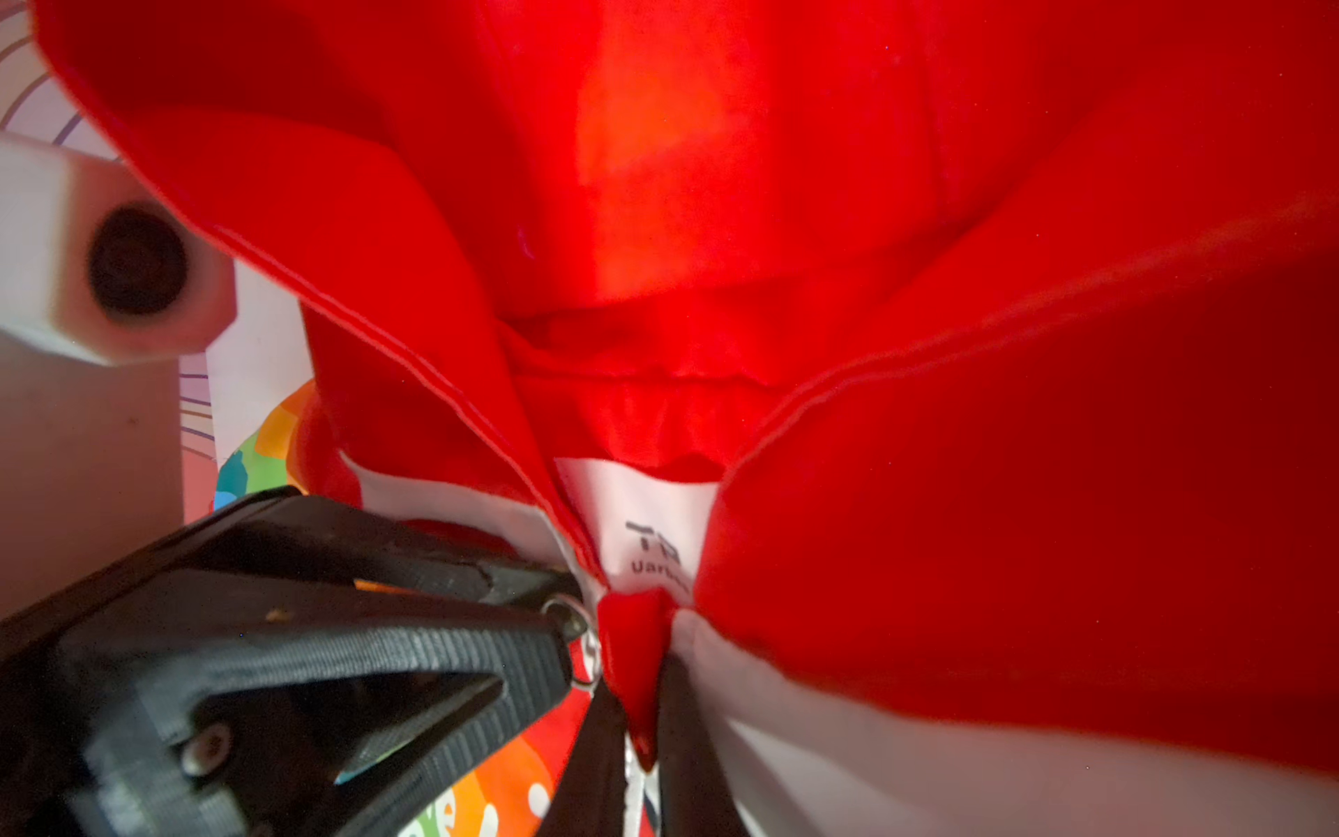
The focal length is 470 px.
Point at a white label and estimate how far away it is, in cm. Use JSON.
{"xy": [644, 515], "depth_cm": 9.6}
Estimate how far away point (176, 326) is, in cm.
10.4
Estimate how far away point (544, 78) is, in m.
0.075
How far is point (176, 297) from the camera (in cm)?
10.3
